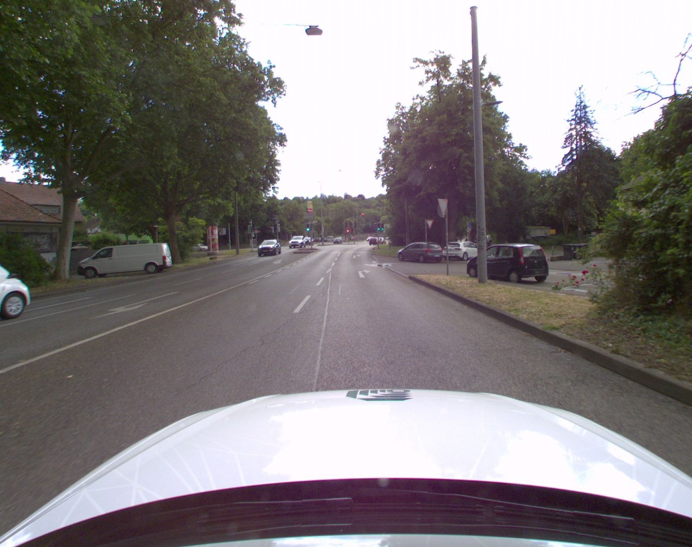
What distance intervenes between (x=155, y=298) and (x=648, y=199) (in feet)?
41.9

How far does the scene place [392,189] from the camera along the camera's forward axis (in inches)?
1527

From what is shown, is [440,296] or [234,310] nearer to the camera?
[234,310]

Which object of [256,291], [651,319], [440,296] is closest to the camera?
[651,319]

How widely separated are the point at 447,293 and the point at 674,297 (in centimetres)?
613

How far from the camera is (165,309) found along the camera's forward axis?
10.0m

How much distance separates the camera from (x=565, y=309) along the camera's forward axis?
7.41 meters

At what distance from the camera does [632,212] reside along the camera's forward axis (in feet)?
19.8

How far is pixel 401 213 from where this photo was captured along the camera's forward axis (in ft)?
158

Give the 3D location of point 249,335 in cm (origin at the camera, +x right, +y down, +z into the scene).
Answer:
(-164, 103, 702)

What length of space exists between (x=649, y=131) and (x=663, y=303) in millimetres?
2700

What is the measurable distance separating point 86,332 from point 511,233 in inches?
1767

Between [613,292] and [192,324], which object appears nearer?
[613,292]

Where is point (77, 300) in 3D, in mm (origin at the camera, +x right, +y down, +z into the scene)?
(-8839, 811, 13748)

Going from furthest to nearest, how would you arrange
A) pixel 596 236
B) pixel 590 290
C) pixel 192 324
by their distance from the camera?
pixel 192 324 → pixel 590 290 → pixel 596 236

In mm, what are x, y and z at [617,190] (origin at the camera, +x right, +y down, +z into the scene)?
(4525, -1360, 6119)

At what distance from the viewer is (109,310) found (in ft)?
34.0

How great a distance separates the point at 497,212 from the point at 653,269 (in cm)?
4089

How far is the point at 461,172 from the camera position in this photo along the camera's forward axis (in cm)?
3325

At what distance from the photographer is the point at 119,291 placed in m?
15.9

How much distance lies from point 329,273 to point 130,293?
28.6ft

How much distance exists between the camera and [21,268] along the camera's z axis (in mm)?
10225

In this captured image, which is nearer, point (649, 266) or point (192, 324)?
point (649, 266)
